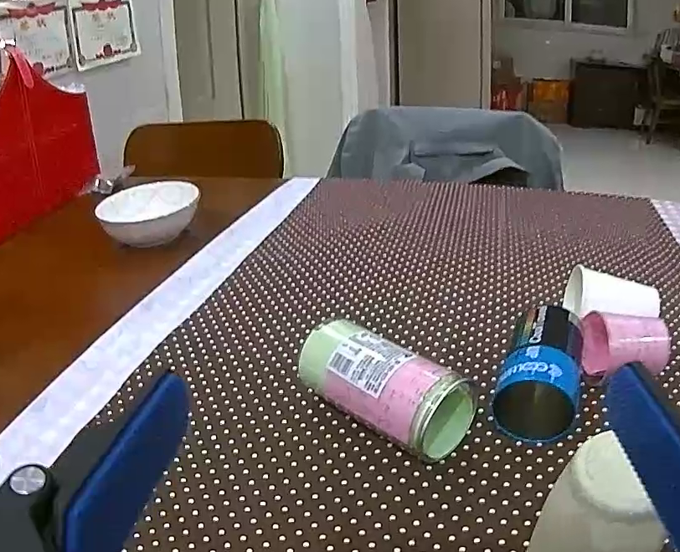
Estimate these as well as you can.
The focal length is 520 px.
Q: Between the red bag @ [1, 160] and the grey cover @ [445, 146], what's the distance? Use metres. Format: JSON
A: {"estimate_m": 0.90}
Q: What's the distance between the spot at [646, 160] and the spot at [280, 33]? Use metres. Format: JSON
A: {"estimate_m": 2.78}
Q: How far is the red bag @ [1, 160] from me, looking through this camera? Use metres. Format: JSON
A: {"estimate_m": 0.76}
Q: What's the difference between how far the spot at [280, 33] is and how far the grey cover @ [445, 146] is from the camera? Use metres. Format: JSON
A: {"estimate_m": 1.20}
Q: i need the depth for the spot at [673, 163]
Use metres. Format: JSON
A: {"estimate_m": 3.20}
